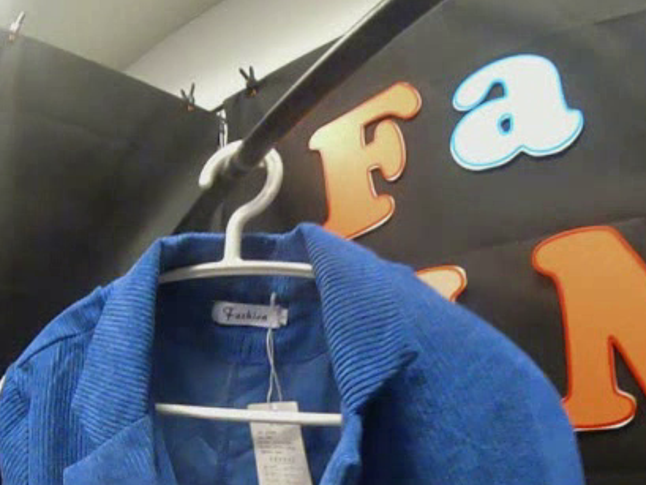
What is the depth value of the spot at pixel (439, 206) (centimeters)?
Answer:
Maybe 82.3 centimeters.
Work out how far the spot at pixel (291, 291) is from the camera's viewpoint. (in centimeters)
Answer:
It's roughly 31.9 centimeters from the lens.
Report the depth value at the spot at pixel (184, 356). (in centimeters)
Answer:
The depth is 32.3 centimeters.
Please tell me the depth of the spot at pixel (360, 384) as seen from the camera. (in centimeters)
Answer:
Maybe 22.5 centimeters.
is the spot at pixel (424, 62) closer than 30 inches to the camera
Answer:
No.
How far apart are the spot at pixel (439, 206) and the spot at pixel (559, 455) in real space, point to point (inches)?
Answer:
Somewhere around 25.5 inches.
